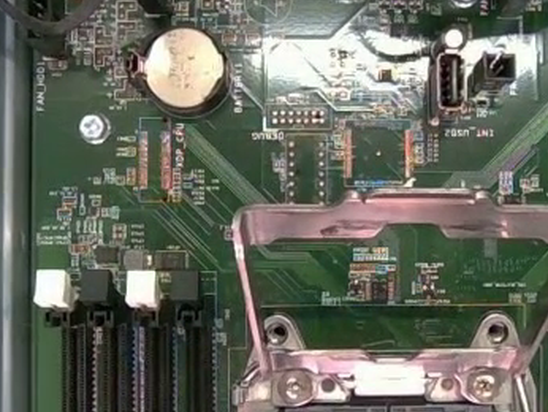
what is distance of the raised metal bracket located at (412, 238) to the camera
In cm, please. 15.8 cm.
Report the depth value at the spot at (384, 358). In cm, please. 15.1 cm.
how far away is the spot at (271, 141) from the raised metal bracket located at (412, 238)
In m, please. 0.044 m.
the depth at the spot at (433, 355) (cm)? 15.0 cm.
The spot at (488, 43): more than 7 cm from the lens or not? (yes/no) Yes.
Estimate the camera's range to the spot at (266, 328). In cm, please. 15.8 cm.
